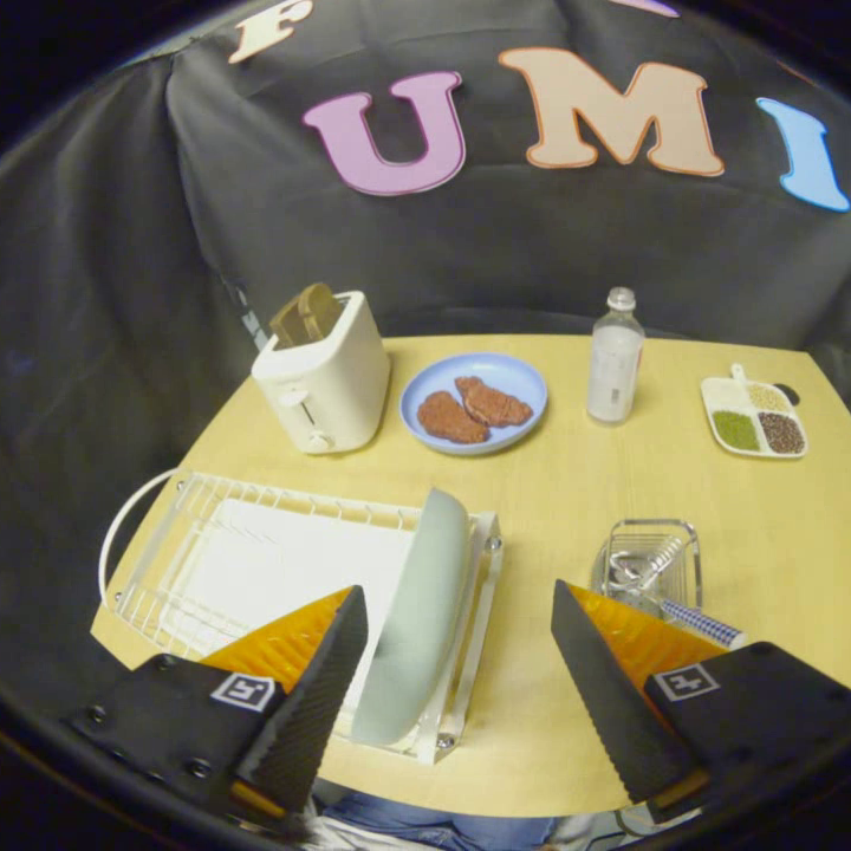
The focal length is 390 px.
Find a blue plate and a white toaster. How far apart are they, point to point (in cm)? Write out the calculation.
Blue plate: at (510, 376), depth: about 59.0 cm
White toaster: at (320, 379), depth: about 44.6 cm
Gap across the image: about 24.7 cm
Depth gap = 59.0 - 44.6 = 14.4 cm
Straight-line distance = sqrt(gap across the image^2 + depth gap^2) = sqrt(24.7^2 + 14.4^2) = 28.6 cm
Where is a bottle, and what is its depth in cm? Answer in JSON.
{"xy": [615, 332], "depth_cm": 40.4}
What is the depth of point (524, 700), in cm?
27.5
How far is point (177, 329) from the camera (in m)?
0.69
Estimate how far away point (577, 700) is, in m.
0.27
